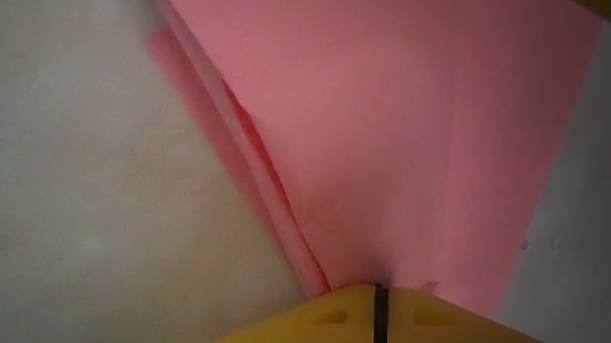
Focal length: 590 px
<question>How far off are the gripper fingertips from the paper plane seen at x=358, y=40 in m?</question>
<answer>Around 0.045 m, I'd say.</answer>
